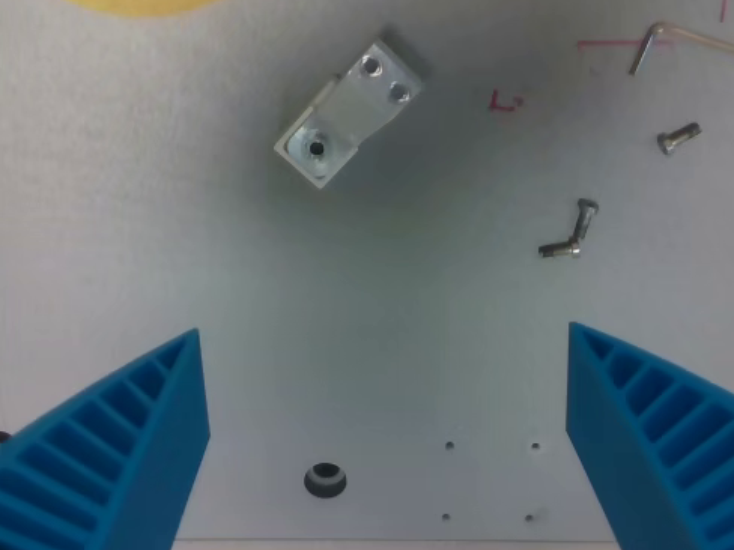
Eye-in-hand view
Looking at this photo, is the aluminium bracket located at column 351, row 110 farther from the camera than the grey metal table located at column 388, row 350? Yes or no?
No.
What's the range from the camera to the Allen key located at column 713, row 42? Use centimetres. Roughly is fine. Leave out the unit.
26
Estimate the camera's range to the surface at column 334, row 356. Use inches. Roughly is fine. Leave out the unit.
12
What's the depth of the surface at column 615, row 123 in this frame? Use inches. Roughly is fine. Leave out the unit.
11
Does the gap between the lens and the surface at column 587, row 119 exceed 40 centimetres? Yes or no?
No.
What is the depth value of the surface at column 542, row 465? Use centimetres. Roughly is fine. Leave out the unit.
32
